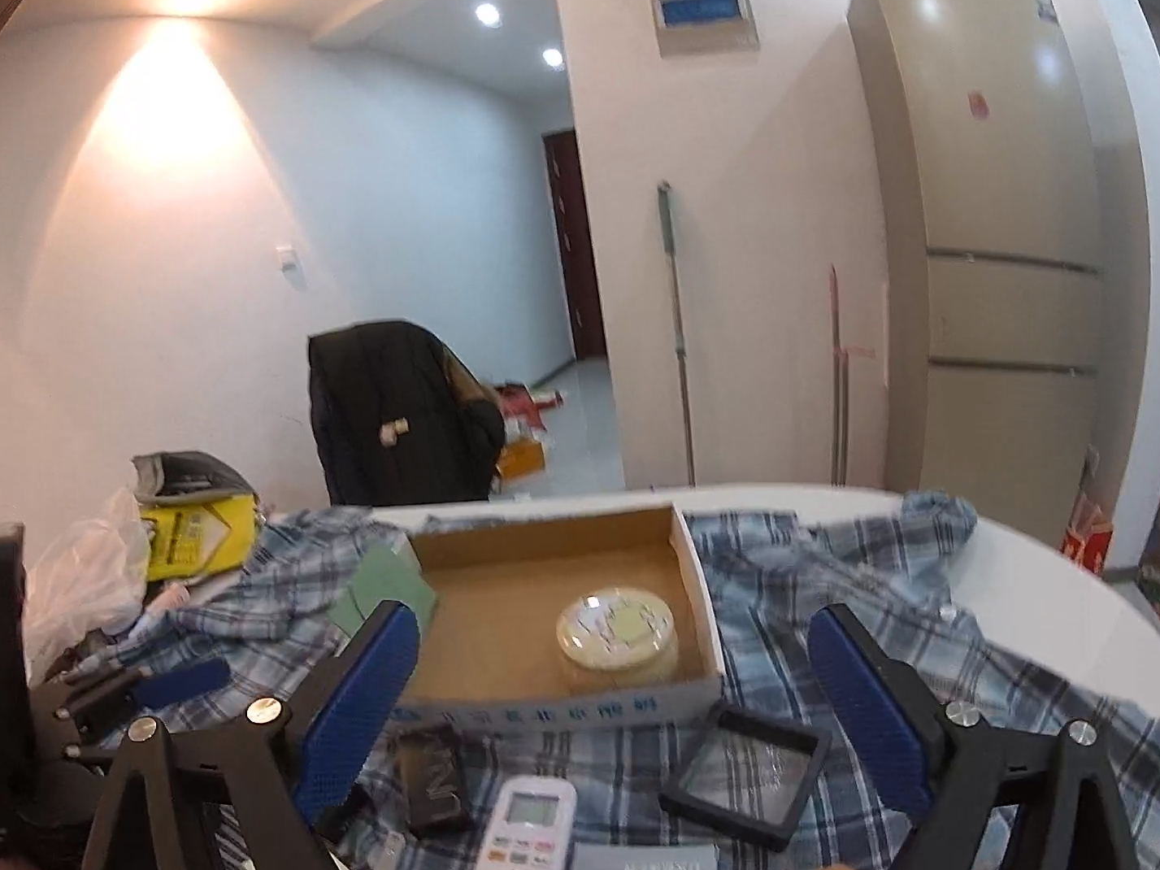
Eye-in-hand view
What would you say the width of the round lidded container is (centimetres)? 6.5 centimeters.
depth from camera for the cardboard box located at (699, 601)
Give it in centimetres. 30.8 centimeters.
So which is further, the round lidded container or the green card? The green card.
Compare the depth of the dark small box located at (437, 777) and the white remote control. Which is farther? The dark small box.
